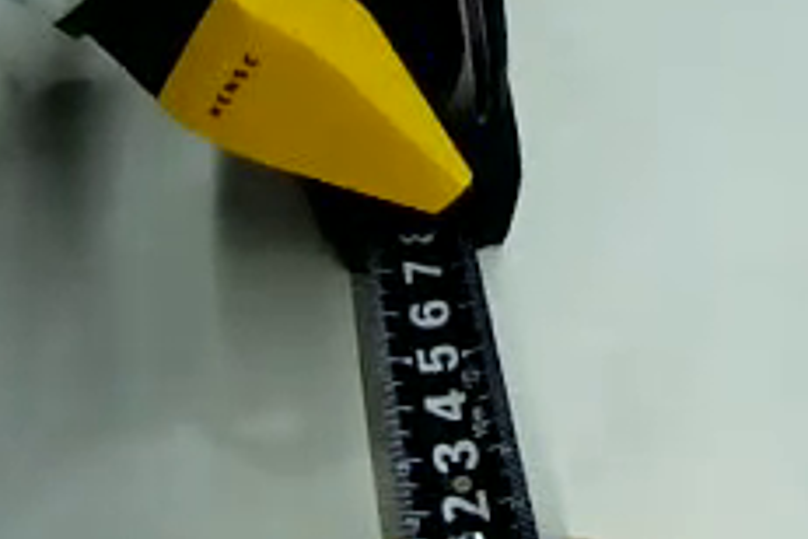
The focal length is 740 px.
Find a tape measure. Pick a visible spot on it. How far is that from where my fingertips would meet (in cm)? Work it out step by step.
Where the fingertips would meet: pixel (485, 537), depth ≈ 12.5 cm
Tape measure: pixel (445, 442), depth ≈ 12.2 cm
Forward = object depth − fingertip depth = 12.2 − 12.5 = -0.3 cm
Right of the fingertips ≈ -0.7 cm
Down from the fingertips ≈ -2.0 cm
Total distance = √(forward² + right² + down²) = √((-0.3)² + (-0.7)² + (-2.0)²) = 2.1 cm
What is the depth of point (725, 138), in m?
0.18
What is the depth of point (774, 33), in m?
0.20
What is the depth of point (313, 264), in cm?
16.4
